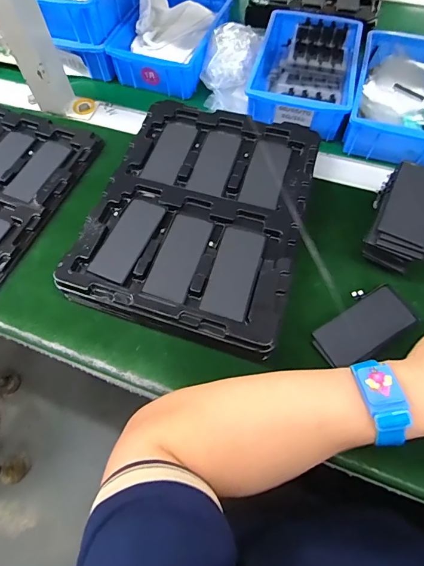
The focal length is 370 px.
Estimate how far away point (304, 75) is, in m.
0.508
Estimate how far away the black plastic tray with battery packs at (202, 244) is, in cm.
42.1
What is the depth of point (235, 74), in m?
0.507
